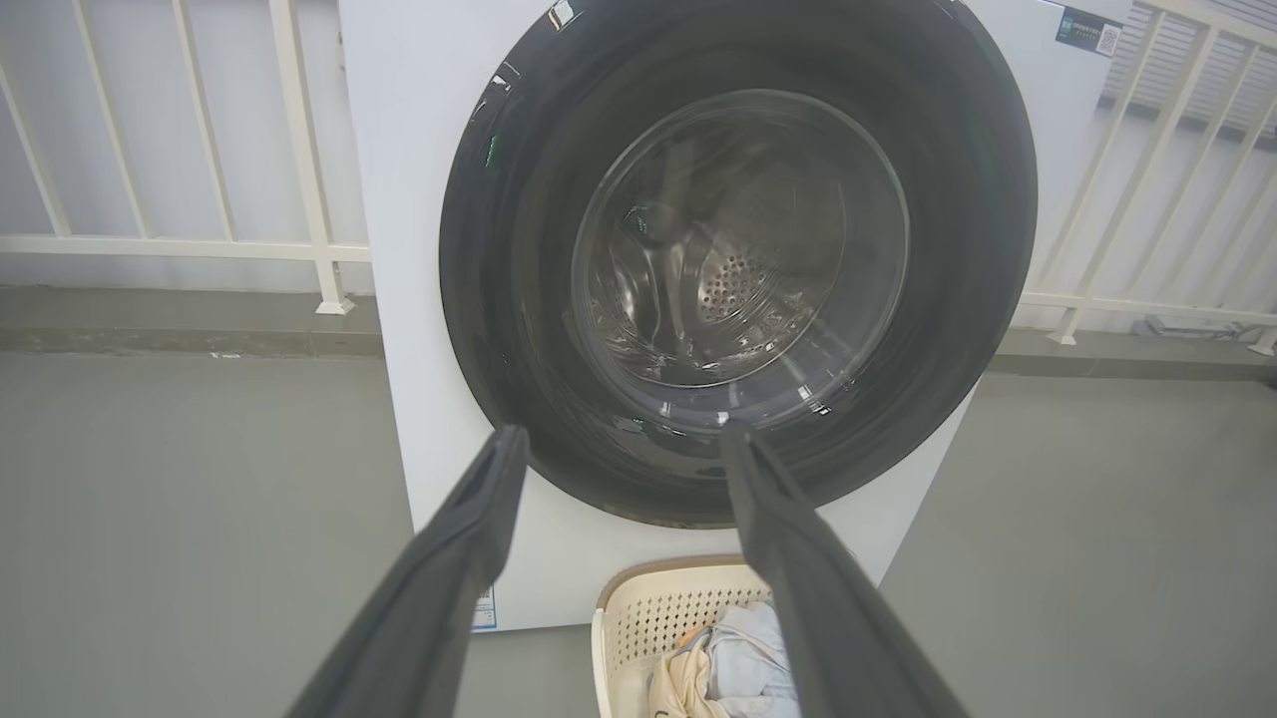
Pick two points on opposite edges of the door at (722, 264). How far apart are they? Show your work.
Actual size ≈ 45.3 cm
Opposite edges: (438, 264), (1028, 264)
Size in the image = 1028 - 438 = 590 px
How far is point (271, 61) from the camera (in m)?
0.90
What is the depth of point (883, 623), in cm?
6.3
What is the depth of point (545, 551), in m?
0.52
